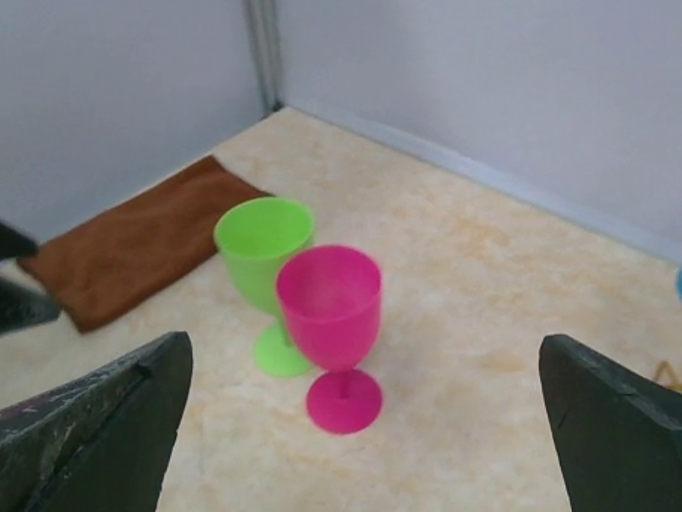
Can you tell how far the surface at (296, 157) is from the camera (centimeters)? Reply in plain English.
From the viewpoint of this photo, the surface at (296, 157) is 88.7 centimeters away.
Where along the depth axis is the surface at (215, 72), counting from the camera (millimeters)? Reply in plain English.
Looking through the camera, the surface at (215, 72) is about 947 millimeters away.
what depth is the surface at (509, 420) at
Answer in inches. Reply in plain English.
The estimated depth of the surface at (509, 420) from the camera is 21.1 inches.
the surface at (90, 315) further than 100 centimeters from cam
no
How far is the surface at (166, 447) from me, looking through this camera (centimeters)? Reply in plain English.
Seen from the camera, the surface at (166, 447) lies at a depth of 13.5 centimeters.
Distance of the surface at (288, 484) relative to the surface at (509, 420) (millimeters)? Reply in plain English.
As the crow flies, the surface at (509, 420) to the surface at (288, 484) is 209 millimeters.
